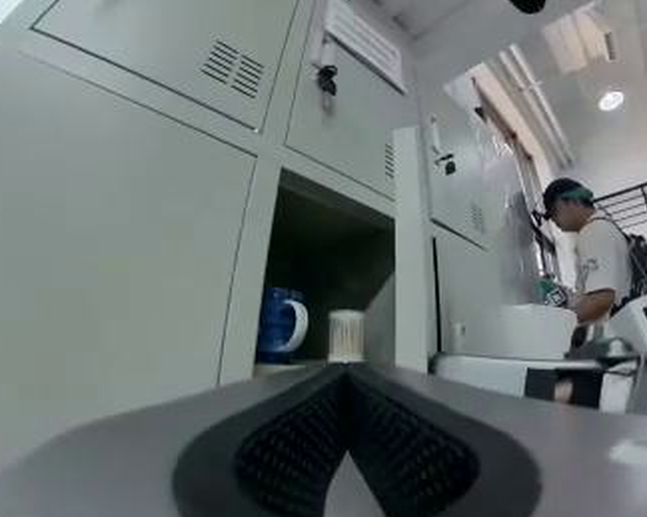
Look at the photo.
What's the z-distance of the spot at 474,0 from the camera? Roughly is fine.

Its depth is about 120 cm.

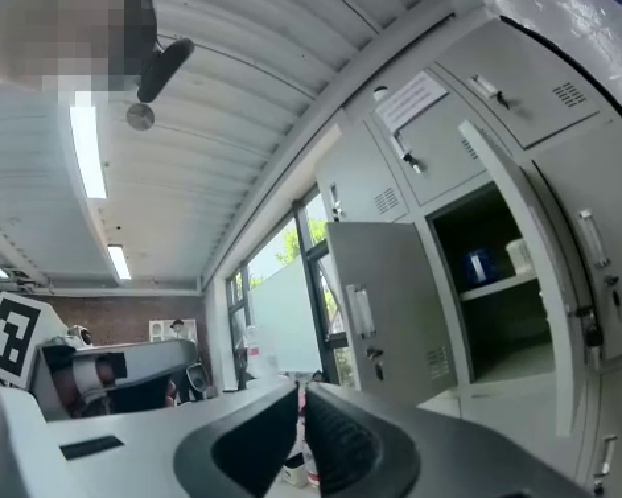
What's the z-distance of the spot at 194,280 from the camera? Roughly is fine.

Its depth is about 421 cm.

